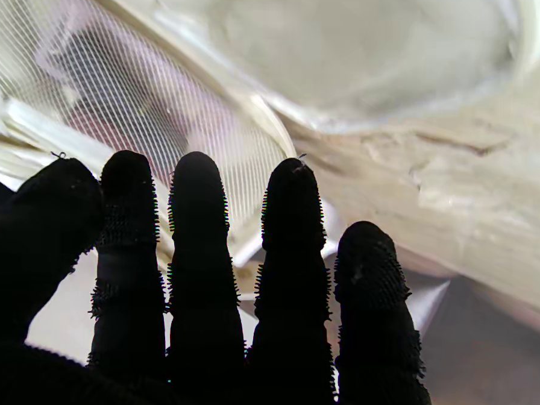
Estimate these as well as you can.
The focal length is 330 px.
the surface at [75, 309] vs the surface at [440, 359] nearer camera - The surface at [440, 359]
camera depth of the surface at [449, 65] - 15 cm
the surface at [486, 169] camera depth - 22 cm
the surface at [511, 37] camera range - 13 cm
